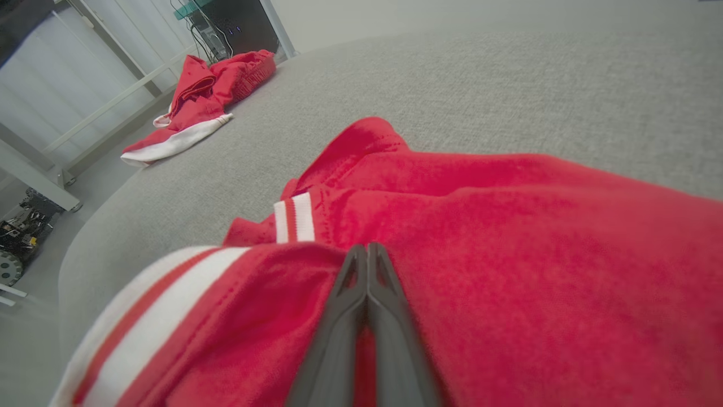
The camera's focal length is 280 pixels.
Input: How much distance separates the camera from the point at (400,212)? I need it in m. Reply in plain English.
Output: About 0.10 m from the camera.
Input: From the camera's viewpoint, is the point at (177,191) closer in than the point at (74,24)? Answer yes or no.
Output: yes
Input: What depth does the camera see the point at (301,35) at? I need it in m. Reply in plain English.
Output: The depth is 0.88 m.
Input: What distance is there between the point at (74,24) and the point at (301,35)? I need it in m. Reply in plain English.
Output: Close to 2.17 m.
